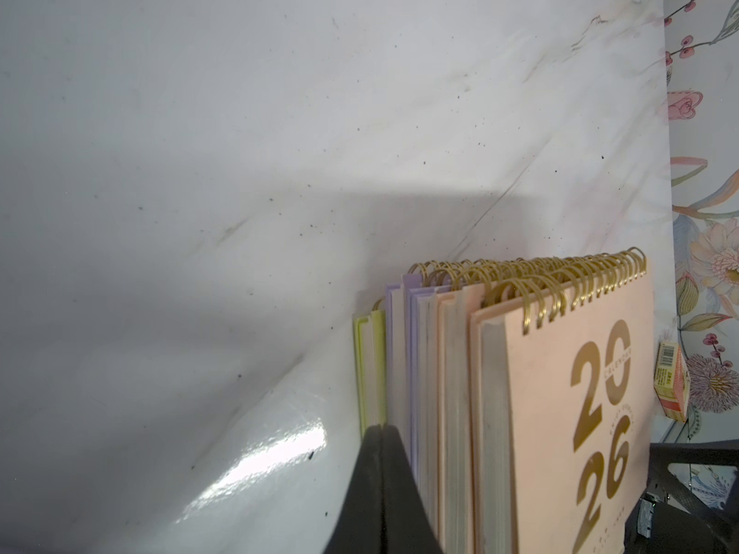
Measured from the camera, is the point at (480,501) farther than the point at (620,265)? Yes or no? no
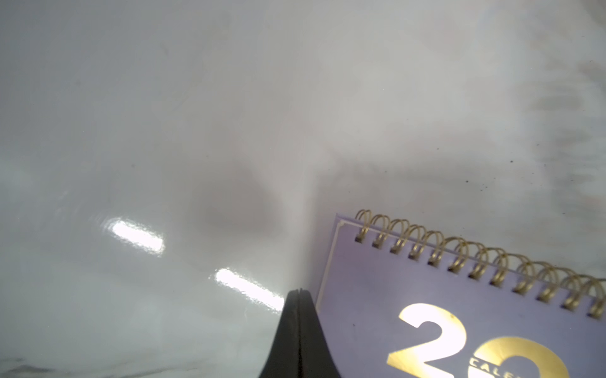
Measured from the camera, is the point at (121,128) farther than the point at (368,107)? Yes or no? no
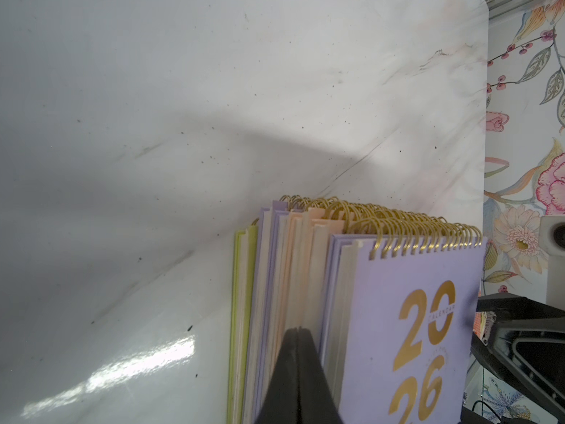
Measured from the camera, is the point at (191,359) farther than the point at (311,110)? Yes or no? no
